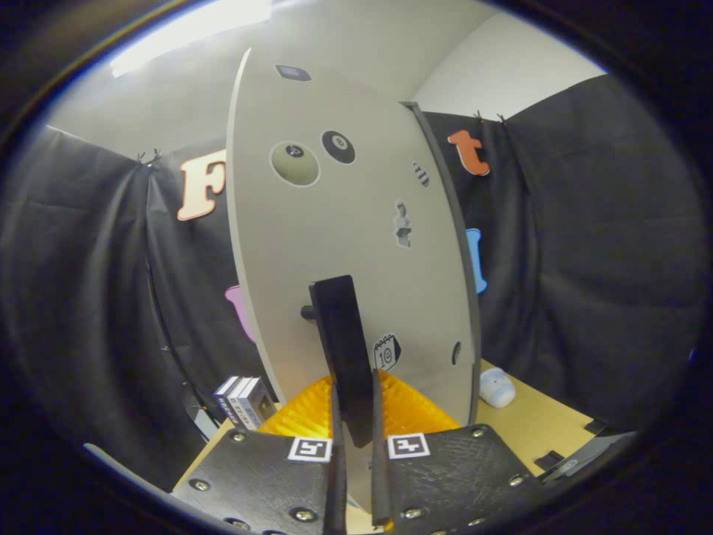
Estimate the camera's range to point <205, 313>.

~29.0 centimetres

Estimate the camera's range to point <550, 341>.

~25.7 centimetres

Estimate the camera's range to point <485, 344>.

~28.7 centimetres

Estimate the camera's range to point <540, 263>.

~28.4 centimetres

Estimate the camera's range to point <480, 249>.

~28.4 centimetres

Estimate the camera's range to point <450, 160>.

~26.9 centimetres

